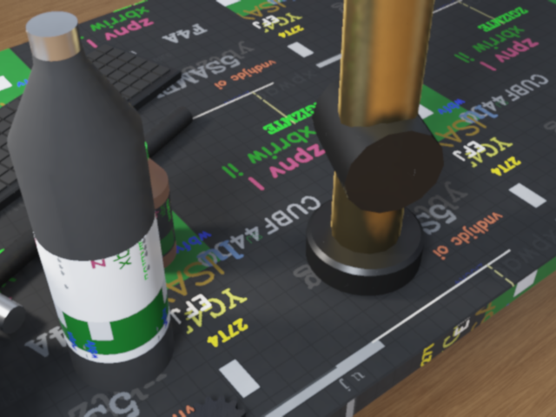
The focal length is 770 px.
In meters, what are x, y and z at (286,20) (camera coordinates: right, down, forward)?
(0.011, -0.263, 1.074)

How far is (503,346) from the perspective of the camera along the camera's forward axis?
1.63 meters

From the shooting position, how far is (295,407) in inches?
24.23

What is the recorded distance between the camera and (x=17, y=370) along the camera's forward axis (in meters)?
0.64

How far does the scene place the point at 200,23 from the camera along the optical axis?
1068 mm

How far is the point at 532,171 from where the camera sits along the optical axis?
0.83 meters

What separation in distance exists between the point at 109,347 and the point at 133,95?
40.8 cm

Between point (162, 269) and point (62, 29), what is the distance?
21.3 cm

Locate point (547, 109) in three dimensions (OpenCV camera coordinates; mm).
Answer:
(318, -117, 916)

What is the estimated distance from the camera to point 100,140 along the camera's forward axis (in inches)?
18.47

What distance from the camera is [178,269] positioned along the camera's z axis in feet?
2.38

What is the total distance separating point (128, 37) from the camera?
1.04m

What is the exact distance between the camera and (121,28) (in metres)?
1.06

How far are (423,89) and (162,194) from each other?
41.4cm

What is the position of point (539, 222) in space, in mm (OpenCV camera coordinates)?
(260, 14, 773)
